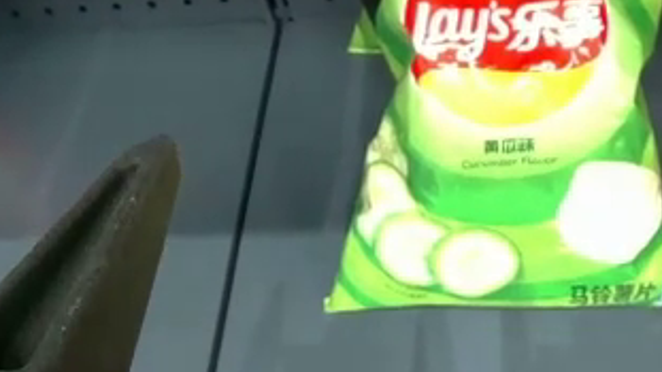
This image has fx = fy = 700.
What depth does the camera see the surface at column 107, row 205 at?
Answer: 0.101 m
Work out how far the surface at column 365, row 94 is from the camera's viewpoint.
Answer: 0.417 m
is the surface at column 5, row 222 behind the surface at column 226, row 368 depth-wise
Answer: Yes
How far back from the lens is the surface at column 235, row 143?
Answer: 0.417 m
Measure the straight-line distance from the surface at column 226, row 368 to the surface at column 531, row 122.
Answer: 0.188 m
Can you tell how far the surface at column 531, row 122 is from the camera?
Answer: 0.259 m
